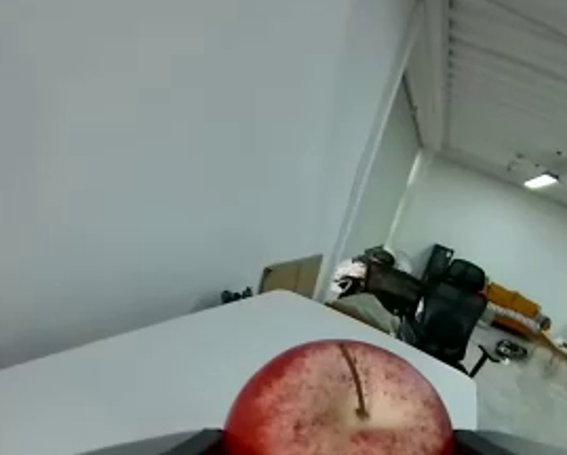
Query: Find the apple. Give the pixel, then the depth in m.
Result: x=340, y=453, 0.06 metres
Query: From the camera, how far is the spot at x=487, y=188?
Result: Maybe 4.91 metres.
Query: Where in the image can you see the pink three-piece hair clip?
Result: I don't see the pink three-piece hair clip anywhere in the frame.
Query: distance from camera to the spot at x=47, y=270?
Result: Roughly 0.48 metres from the viewpoint.
